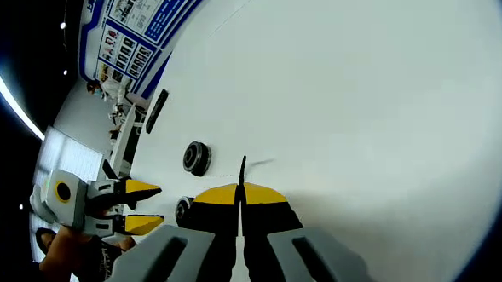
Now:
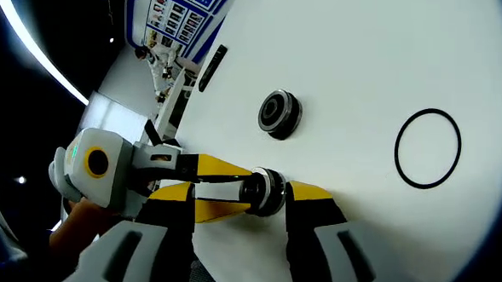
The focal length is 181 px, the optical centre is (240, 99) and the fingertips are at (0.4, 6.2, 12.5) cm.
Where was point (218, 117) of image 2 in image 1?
[161, 157]
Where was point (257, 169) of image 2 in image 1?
[183, 197]
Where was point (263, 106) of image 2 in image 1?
[185, 154]
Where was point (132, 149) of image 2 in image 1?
[86, 186]
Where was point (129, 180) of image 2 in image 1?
[86, 208]
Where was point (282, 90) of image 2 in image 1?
[196, 142]
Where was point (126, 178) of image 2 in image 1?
[84, 206]
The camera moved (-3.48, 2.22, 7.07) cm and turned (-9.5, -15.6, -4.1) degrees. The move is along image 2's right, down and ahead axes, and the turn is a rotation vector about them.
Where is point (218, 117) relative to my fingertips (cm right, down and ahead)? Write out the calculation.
In image 1: (161, 157)
Lens distortion: too large to triangulate
Estimated depth ≈ 32.8 cm
Right of the camera = (x − centre x) × depth / focal length = (218 − 240) × 32.8 / 181 = -4.0 cm
Down from the camera = (y − centre y) × depth / focal length = (117 − 99) × 32.8 / 181 = 3.3 cm
From the fingertips = (right, down, depth) − fingertips = (-4.0, 3.3, 32.8) − (0.4, 6.2, 12.5) = (-4.4, -2.9, 20.3) cm
Between the fingers? no
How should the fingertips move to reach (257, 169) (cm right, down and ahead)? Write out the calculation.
In image 1: (183, 197)
Lens distortion: too large to triangulate
Estimated depth ≈ 14.0 cm
Right of the camera ≈ 1.4 cm
Down from the camera ≈ 5.7 cm
From the fingertips = (right, down, depth) − fingertips = (1.4, 5.7, 14.0) − (0.4, 6.2, 12.5) = (1.0, -0.5, 1.5) cm
Between the fingers? maybe
